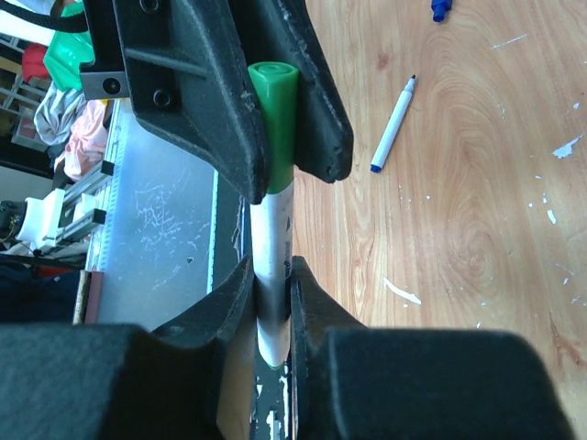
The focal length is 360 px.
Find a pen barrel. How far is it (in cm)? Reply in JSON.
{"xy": [273, 78], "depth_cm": 7.7}
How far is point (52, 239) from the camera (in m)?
0.880
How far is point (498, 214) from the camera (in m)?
0.232
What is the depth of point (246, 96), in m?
0.078
